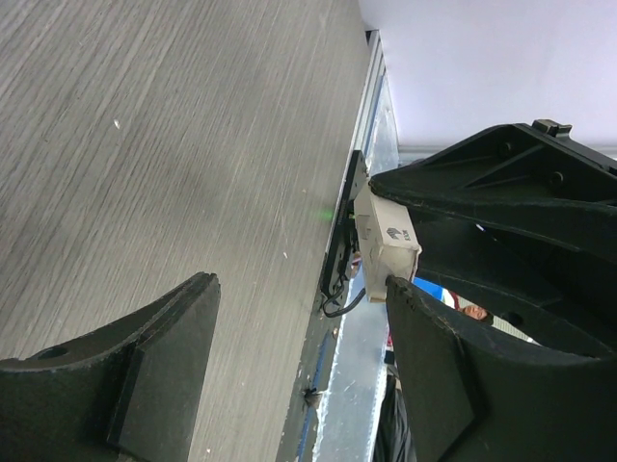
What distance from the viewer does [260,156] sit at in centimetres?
28.2

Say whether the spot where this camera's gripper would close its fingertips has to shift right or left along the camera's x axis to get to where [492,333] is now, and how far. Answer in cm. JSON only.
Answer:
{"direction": "right", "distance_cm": 4.5}

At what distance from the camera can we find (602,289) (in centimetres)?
16.1

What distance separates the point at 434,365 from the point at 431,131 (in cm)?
72.3

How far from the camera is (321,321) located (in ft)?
1.434

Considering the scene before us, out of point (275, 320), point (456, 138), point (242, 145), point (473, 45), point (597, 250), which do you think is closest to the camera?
point (597, 250)

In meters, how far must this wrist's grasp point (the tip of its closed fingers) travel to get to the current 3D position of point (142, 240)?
0.086

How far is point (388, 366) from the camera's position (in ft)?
2.809

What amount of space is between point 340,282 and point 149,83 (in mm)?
328

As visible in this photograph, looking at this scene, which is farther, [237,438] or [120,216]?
[237,438]

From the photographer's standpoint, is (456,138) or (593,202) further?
(456,138)

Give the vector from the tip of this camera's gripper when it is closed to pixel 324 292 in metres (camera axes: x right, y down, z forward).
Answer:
(0.020, 0.049, 0.283)

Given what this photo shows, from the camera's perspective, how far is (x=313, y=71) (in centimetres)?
35.9

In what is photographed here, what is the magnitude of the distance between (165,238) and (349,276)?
1.016ft

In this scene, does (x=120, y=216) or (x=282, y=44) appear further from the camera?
(x=282, y=44)

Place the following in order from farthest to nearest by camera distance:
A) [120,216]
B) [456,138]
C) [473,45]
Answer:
[456,138] > [473,45] > [120,216]

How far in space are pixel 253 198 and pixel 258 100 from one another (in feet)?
0.232

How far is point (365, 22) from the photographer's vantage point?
22.16 inches

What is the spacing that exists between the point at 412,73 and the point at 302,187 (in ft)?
1.303

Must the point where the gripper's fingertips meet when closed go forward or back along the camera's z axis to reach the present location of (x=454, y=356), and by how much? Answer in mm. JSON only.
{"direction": "back", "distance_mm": 69}

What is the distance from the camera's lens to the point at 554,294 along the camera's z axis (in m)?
0.173

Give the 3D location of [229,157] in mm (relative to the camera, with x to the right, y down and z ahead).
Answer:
(-51, -49, 245)

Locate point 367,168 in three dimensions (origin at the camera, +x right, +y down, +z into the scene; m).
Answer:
(0.084, -0.093, 0.546)

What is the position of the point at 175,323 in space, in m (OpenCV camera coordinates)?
(-0.035, 0.024, 0.099)

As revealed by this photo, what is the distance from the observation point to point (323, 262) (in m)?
0.430

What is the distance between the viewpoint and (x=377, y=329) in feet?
2.421

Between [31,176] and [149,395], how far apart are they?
0.099 metres
